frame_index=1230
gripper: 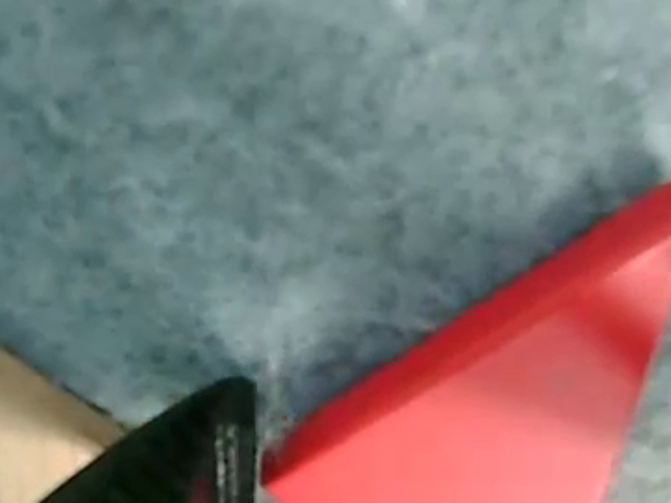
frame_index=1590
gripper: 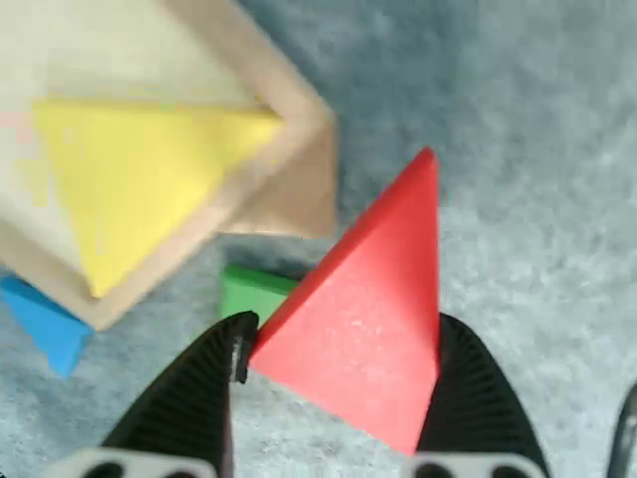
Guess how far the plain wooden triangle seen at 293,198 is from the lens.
Approximately 129 mm.
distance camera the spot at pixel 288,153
Approximately 121 mm.
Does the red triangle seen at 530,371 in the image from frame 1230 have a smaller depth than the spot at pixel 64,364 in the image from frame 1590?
Yes.
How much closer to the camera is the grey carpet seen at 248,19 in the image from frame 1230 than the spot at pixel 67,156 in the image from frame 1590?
35 mm.
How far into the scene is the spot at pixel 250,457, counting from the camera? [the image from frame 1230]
Approximately 112 mm.
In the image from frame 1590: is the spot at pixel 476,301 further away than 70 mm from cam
Yes.
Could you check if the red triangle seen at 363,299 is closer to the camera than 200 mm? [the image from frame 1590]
Yes.
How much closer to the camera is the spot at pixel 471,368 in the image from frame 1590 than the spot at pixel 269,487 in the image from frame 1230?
20 mm.
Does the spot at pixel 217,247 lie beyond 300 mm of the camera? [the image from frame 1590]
No.
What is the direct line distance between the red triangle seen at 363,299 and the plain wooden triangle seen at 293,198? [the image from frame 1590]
Approximately 41 mm.
